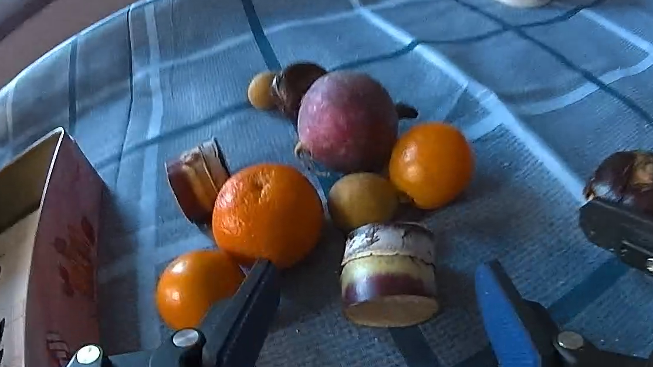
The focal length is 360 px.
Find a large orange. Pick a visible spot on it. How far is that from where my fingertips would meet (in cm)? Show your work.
Where the fingertips would meet: at (373, 266), depth ≈ 13.1 cm
Large orange: at (269, 214), depth ≈ 13.2 cm
Forward = object depth - fingertip depth = 13.2 - 13.1 = 0.1 cm
Right of the fingertips ≈ -4.0 cm
Down from the fingertips ≈ -1.9 cm
Total distance = sqrt(forward^2 + right^2 + down^2) = sqrt(0.1^2 + (-4.0)^2 + (-1.9)^2) = 4.4 cm
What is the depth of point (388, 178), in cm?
16.1
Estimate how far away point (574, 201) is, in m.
0.15
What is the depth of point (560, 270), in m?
0.14
